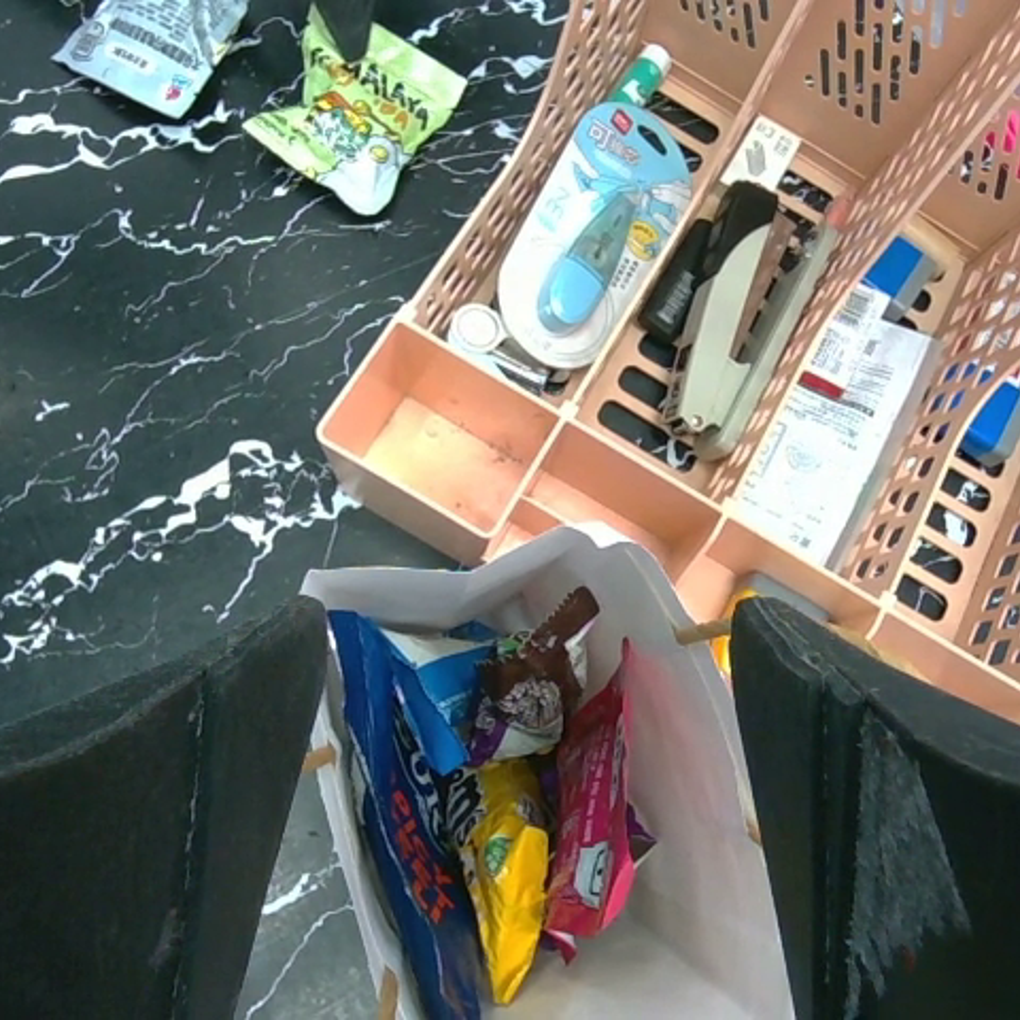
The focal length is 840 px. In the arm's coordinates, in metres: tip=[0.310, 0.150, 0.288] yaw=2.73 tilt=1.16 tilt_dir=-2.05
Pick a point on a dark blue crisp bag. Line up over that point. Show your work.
Dark blue crisp bag: pixel (400, 812)
Going straight down, the gripper lands at: (480, 679)
Error right in the image ≈ -0.025 m
Error up in the image ≈ -0.042 m
Image right, in the arm's axes = (cos(yaw), sin(yaw)) = (cos(2.73), sin(2.73)) = (-0.916, 0.400)
Image up, in the arm's axes = (-sin(yaw), cos(yaw)) = (-0.400, -0.916)
Move = error right × image right + error up × image up = -0.025 × (-0.916, 0.400) + (-0.042) × (-0.400, -0.916) = (0.040, 0.028) m
Target = tip + move = (0.310, 0.150) + (0.040, 0.028) = (0.350, 0.178) m
Length of the move = √(0.040² + 0.028²) = 0.049 m
Lined up before moving (within 0.02 m)? 0.049 ≥ 0.02, so no
